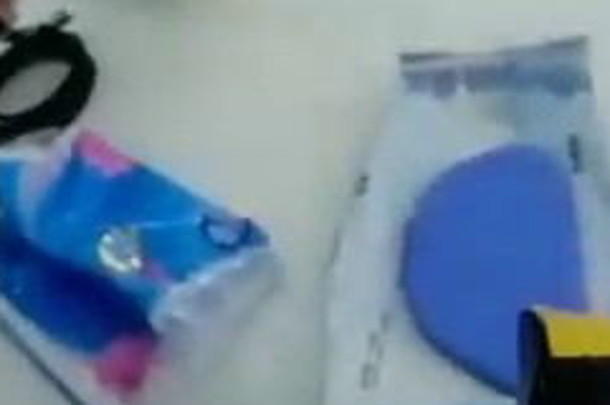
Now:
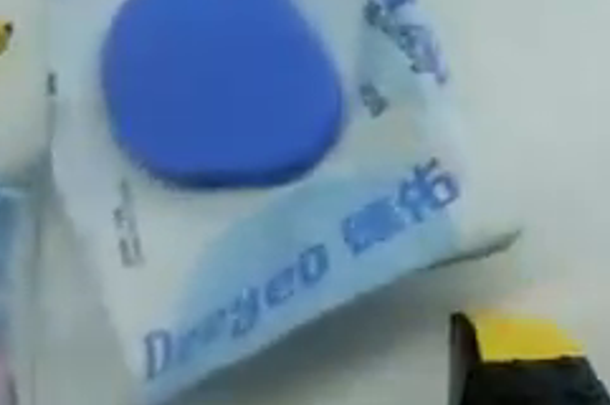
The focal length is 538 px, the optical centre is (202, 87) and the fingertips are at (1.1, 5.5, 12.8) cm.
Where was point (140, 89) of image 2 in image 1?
[439, 247]
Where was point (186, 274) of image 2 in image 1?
out of view
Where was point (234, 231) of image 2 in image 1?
out of view
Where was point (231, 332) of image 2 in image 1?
out of view
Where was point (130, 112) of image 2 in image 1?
[422, 262]
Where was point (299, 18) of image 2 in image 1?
[580, 271]
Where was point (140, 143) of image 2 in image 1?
[418, 294]
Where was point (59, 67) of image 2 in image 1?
[375, 174]
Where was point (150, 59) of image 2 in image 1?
[460, 226]
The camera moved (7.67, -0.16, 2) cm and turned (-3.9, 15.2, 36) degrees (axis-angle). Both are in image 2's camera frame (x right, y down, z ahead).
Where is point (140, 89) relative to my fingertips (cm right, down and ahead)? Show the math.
Match in image 1: (439, 247)
Lens distortion: too large to triangulate
Estimated depth ≈ 17.9 cm
Right of the camera = (x - centre x) · depth / focal length = (140 - 202) · 17.9 / 538 = -2.1 cm
Down from the camera = (y - centre y) · depth / focal length = (89 - 87) · 17.9 / 538 = 0.1 cm
From the fingertips = (right, down, depth) - fingertips = (-2.1, 0.1, 17.9) - (1.1, 5.5, 12.8) = (-3.2, -5.4, 5.1) cm
Between the fingers? no
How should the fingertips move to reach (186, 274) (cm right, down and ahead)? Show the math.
Match in image 1: out of view, so can't triangulate
Estimated depth ≈ 13.9 cm
Right of the camera ≈ -0.4 cm
Down from the camera ≈ 5.1 cm
From the fingertips = (right, down, depth) - fingertips = (-0.4, 5.1, 13.9) - (1.1, 5.5, 12.8) = (-1.5, -0.4, 1.1) cm
Between the fingers? maybe
